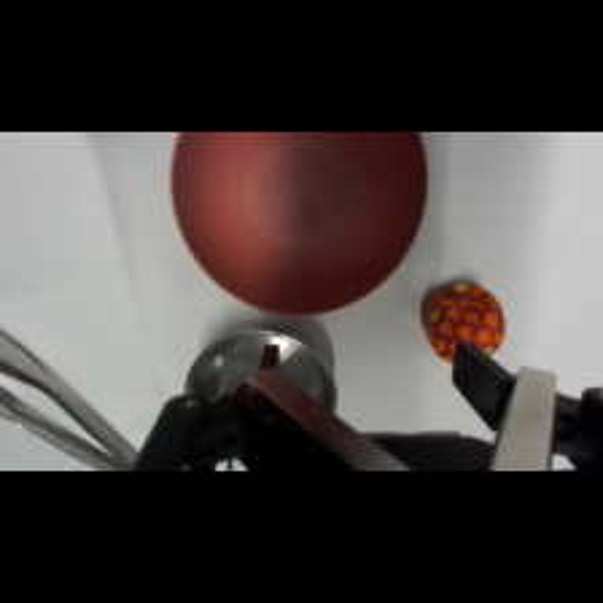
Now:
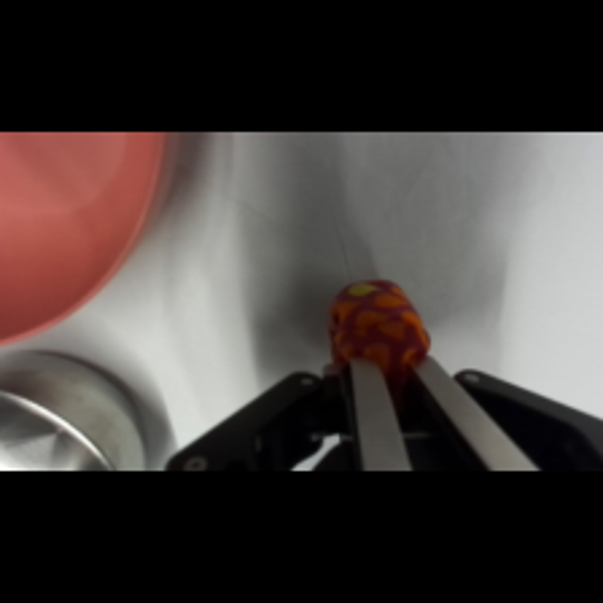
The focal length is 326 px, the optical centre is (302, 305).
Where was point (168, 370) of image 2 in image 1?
[340, 337]
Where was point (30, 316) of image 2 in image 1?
[326, 302]
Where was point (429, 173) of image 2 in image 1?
[499, 242]
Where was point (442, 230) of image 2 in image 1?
[503, 270]
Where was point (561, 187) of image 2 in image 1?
[567, 252]
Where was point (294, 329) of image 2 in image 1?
[415, 318]
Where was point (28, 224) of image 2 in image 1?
[291, 255]
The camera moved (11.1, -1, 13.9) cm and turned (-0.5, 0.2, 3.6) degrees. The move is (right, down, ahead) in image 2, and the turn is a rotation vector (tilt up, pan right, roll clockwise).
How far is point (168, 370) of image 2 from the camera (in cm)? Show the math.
Match in image 1: (340, 337)
Lens distortion: small
With the camera's turn undone = (340, 337) rotated by (0.5, -0.2, -3.6) degrees = (341, 332)
Disparity in x = 341 - 168 = 173 px
Pixels from centre = 341 - 302 = 39 px
Depth = (focal length × move right - pixels from centre × move ahead) / disparity = (326 × 11.1 - 39 × 13.9) / 173 = (3618.6 - 542.1) / 173 = 3076.5 / 173 = 17.8 cm
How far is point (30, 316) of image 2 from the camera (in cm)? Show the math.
Match in image 1: (326, 302)
Lens distortion: small
With the camera's turn undone = (326, 302) rotated by (0.5, -0.2, -3.6) degrees = (325, 298)
Disparity in x = 325 - 30 = 295 px
Pixels from centre = 325 - 302 = 23 px
Depth = (focal length × move right - pixels from centre × move ahead) / disparity = (326 × 11.1 - 23 × 13.9) / 295 = (3618.6 - 319.7) / 295 = 3298.9 / 295 = 11.2 cm
